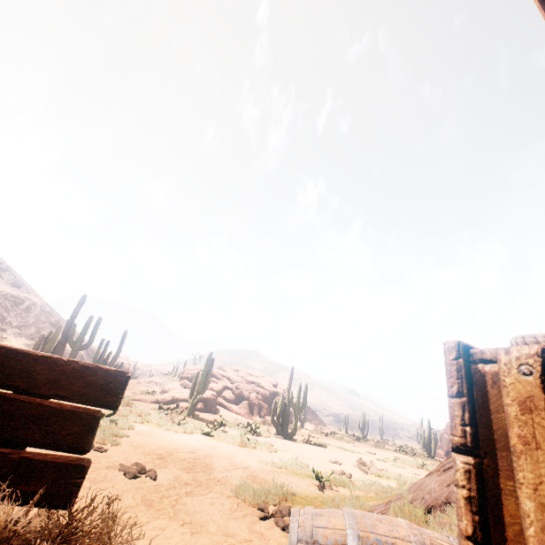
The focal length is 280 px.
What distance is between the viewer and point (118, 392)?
4.85 ft

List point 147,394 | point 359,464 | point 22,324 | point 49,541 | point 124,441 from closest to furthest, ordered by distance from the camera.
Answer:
point 49,541 < point 124,441 < point 359,464 < point 147,394 < point 22,324

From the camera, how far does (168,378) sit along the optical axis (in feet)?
98.8

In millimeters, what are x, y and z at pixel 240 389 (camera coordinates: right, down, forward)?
(-3181, 11396, 27554)

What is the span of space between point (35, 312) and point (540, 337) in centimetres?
5621

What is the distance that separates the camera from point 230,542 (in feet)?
8.72

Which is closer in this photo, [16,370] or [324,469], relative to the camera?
[16,370]

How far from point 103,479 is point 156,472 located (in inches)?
37.1

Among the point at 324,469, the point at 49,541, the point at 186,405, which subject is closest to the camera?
the point at 49,541

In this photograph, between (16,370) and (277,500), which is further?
(277,500)

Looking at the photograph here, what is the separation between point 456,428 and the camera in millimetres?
760

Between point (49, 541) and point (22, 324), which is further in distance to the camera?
point (22, 324)

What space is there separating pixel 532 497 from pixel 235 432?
14.8m

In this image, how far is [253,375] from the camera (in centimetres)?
3218

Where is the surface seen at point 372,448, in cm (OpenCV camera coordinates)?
(786, 1392, 2259)

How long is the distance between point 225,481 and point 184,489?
1.10 meters

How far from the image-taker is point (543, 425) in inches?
23.9

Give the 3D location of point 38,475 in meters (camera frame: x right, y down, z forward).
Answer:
(-1.06, 0.92, 1.28)

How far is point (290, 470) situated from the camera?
713cm

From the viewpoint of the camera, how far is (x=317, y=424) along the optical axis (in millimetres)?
42214

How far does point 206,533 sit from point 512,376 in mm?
3412

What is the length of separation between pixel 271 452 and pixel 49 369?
9932 mm

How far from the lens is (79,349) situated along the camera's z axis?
17513 mm
